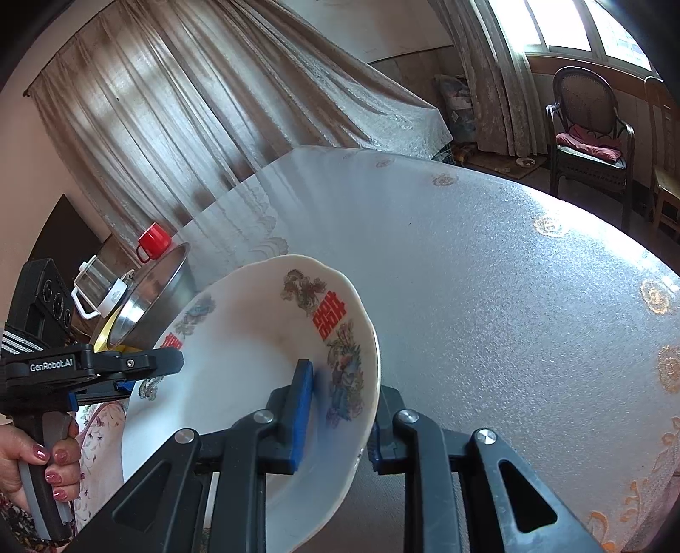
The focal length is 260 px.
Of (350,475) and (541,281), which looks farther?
(541,281)

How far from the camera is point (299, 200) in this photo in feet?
1.198

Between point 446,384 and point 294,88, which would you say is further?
point 294,88

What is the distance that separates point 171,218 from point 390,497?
6.548 feet

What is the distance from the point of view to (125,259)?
5.184 ft

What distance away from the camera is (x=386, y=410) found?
0.080 metres

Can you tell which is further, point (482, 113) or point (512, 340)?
point (482, 113)

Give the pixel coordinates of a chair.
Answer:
[591,128]

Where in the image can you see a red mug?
(153, 240)

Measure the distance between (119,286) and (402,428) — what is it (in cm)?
83.0

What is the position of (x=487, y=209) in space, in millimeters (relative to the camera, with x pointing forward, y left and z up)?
(178, -125, 71)

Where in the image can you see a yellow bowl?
(104,336)

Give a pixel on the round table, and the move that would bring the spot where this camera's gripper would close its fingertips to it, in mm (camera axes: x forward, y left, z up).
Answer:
(468, 277), offset (18, -82, 48)

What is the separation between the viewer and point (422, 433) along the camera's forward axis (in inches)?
2.65

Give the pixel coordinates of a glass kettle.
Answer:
[100, 289]

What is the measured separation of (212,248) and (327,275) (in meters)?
0.356

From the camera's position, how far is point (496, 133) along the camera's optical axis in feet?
4.838

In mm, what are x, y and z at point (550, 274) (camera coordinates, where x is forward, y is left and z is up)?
(117, -130, 13)

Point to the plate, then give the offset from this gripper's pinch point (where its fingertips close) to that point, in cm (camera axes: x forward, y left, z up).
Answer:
[238,340], offset (4.3, 6.8, 0.5)

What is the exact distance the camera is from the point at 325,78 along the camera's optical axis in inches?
47.56

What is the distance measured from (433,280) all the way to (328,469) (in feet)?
0.414

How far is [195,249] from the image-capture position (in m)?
0.472

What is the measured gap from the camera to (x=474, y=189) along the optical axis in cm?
20.3
